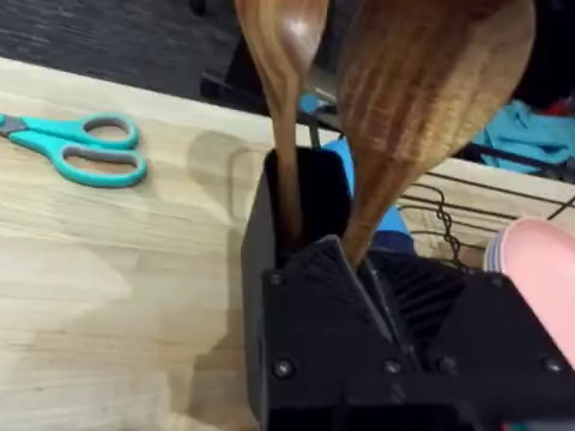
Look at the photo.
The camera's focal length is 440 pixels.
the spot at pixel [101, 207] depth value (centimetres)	33.9
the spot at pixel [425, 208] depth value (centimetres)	49.5
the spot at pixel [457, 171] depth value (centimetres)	56.4
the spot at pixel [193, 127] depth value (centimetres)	42.7
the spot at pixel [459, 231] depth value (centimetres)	50.0
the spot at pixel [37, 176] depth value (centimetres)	33.1
